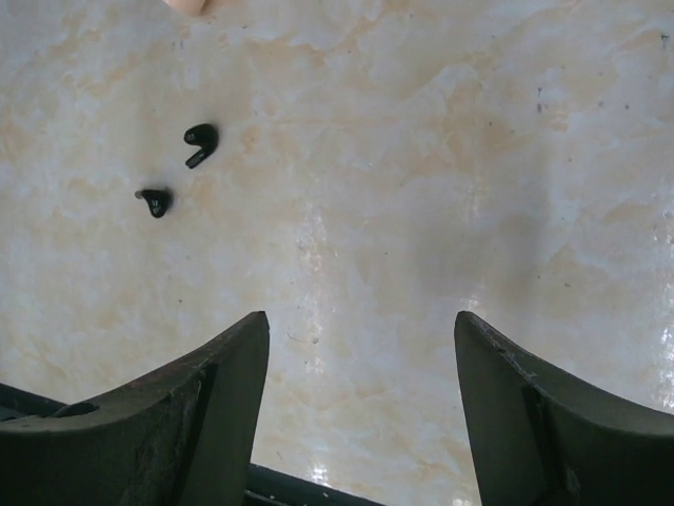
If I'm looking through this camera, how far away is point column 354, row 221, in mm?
246 mm
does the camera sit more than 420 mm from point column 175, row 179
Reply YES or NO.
NO
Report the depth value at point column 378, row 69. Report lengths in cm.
22.8 cm
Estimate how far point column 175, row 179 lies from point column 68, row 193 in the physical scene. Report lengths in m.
0.105 m
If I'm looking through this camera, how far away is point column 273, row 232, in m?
0.271 m
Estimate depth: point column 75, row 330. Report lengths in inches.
14.5 in
